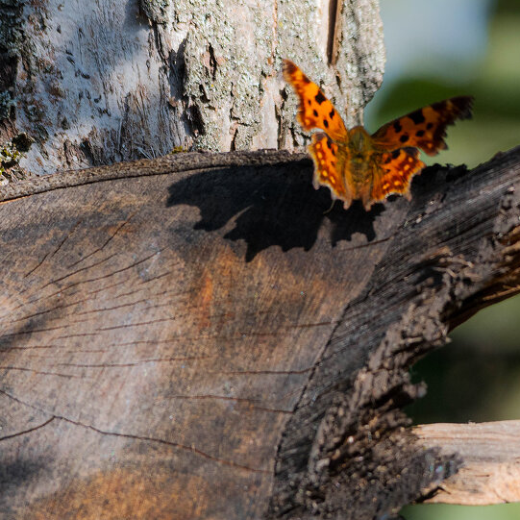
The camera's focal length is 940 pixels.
In this picture, how far from the camera is the butterfly at pixel [364, 150]? 11.7 inches.
